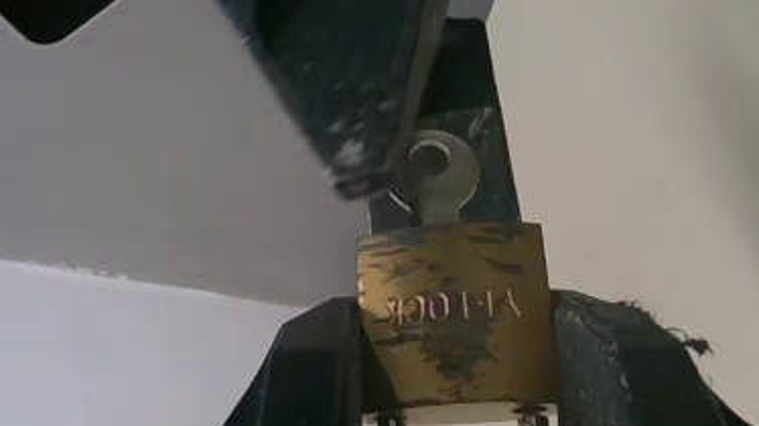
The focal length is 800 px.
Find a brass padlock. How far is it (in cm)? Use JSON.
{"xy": [455, 321], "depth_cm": 9.1}
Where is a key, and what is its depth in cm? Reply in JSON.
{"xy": [439, 173], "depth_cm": 11.4}
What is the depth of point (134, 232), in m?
0.836
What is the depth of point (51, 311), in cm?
85.1
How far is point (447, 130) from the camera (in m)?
0.116
